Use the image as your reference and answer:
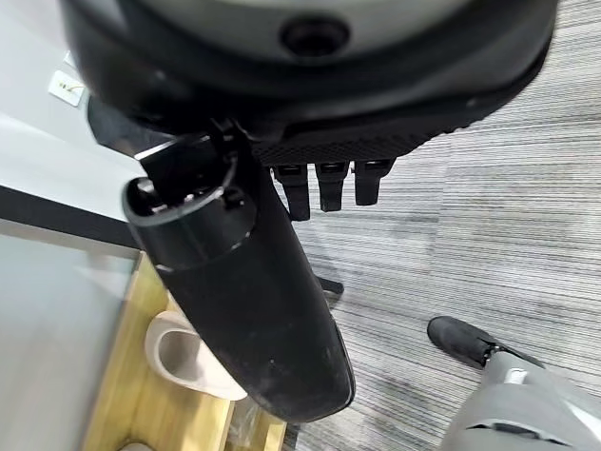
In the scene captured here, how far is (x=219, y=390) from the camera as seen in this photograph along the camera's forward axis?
0.394 metres

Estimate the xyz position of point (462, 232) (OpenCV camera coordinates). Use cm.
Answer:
(33.4, 1.5, 59.8)

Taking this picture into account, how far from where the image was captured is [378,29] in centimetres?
4.3

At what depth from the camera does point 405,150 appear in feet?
0.238

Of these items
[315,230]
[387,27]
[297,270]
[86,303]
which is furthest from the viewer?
[315,230]

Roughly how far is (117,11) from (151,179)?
0.030 meters

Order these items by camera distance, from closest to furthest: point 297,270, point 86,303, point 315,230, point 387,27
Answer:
point 387,27 < point 297,270 < point 86,303 < point 315,230

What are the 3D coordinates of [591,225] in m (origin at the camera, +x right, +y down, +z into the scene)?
(0.515, 0.001, 0.509)

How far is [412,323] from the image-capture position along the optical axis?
595mm

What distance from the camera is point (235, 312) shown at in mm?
70

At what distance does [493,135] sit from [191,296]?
72.3 cm

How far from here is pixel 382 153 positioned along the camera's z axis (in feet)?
0.242

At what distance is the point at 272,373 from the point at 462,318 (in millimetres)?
595

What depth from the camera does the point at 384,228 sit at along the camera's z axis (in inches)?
26.39

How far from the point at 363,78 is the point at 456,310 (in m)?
0.630

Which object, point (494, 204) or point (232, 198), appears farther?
point (494, 204)

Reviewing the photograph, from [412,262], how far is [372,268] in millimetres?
88

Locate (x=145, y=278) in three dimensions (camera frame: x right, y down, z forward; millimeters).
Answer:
(-273, 93, 500)

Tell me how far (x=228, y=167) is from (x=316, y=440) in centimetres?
76.2

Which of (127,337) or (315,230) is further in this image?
(315,230)

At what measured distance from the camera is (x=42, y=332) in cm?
40.1

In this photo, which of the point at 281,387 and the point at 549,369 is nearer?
the point at 281,387

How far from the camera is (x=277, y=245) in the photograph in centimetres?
7.0
